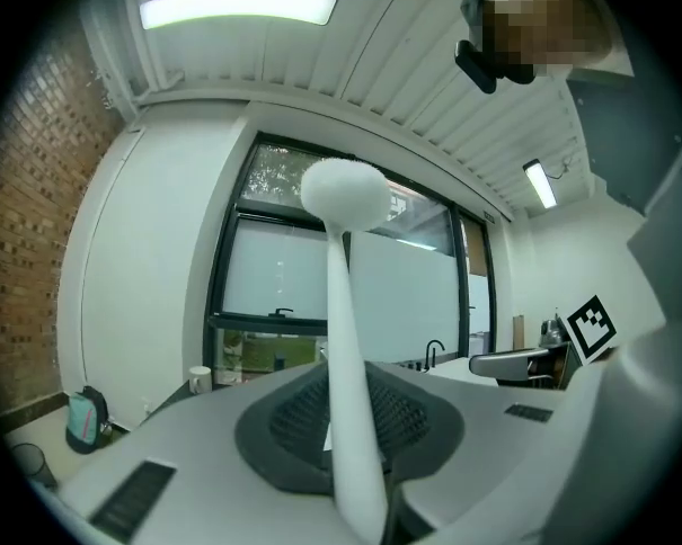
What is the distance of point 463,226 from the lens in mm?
2569

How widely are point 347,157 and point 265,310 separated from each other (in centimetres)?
189.3

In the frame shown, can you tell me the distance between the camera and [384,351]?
1.623 metres

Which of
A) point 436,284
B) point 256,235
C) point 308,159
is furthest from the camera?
point 436,284

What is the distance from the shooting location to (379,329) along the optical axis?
5.385 ft

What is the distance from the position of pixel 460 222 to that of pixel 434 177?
3.195ft

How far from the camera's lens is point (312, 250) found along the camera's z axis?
5.021 ft

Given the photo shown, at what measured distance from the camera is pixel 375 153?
70.28 inches

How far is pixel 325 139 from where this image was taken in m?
1.608

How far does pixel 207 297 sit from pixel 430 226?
2675 mm

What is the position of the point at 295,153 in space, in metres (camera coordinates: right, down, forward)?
(-0.497, -1.292, 1.604)

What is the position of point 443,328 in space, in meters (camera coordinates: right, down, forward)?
(1.376, 0.754, 2.004)

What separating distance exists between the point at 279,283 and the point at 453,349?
2461 mm

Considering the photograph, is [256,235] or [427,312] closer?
[256,235]

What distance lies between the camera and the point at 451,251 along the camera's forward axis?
233.7cm

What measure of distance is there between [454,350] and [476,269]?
147.6cm

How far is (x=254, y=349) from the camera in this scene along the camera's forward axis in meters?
1.235

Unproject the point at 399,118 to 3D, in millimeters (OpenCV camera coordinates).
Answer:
(643, -1740, 1463)

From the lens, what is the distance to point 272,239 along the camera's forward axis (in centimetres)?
141.2

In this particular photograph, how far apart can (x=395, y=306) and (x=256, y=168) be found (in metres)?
2.018

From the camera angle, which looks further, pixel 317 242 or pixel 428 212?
pixel 428 212

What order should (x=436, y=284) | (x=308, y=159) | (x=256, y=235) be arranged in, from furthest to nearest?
(x=436, y=284) > (x=308, y=159) > (x=256, y=235)

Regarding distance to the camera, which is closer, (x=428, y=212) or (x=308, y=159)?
(x=308, y=159)
